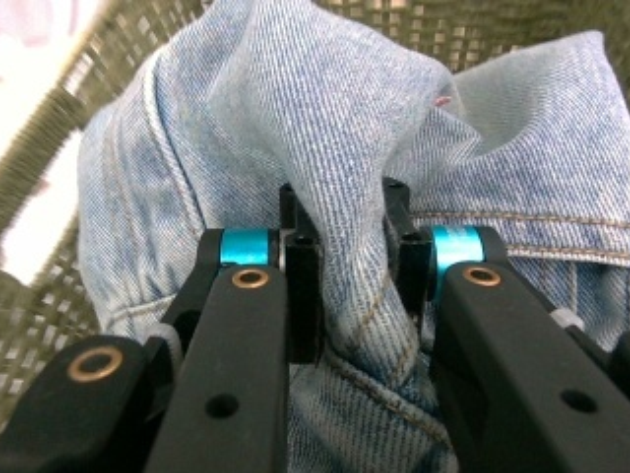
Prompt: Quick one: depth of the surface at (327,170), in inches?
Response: 3.6

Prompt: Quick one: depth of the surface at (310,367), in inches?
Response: 3.8

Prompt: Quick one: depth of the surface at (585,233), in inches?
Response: 4.1

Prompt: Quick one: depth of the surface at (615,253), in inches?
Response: 4.0

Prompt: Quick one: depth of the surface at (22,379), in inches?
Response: 7.5

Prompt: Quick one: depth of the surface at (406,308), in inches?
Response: 3.7

